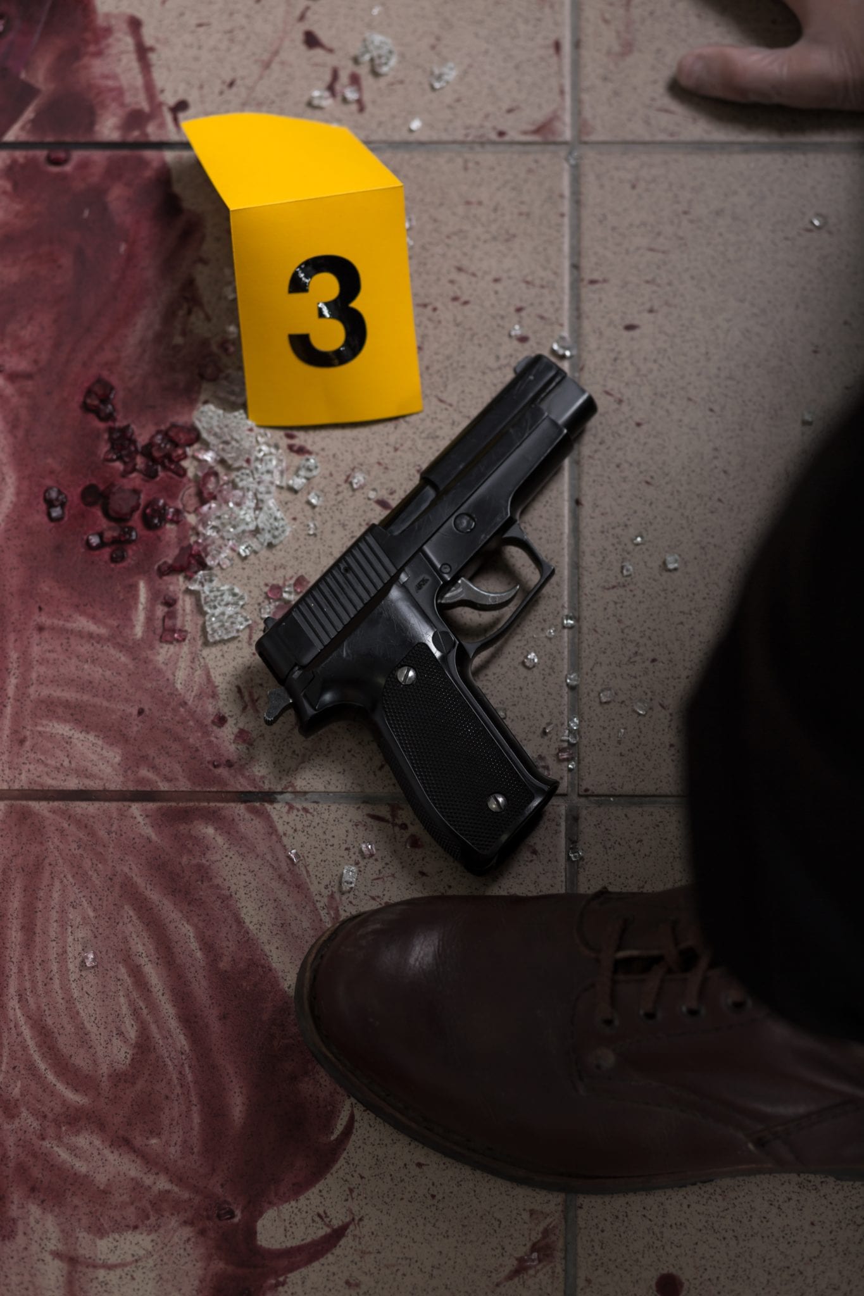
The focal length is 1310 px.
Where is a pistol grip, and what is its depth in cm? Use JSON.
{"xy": [456, 760], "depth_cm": 56.2}
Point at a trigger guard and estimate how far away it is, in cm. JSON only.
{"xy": [530, 595], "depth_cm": 60.2}
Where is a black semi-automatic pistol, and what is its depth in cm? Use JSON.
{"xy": [407, 628], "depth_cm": 57.4}
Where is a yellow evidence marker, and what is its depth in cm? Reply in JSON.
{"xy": [315, 268], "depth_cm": 61.4}
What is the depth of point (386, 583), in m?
0.581
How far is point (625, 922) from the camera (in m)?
0.526
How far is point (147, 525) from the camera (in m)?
0.636
